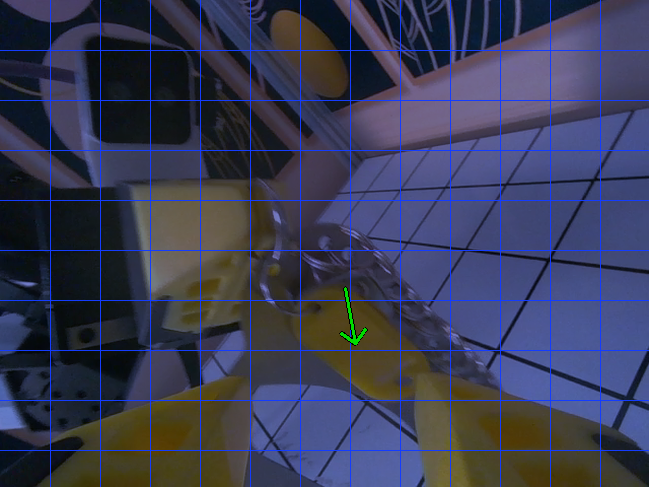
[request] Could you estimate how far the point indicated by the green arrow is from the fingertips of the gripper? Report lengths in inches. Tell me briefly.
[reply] About 1.3 inches from the point indicated by the green arrow.
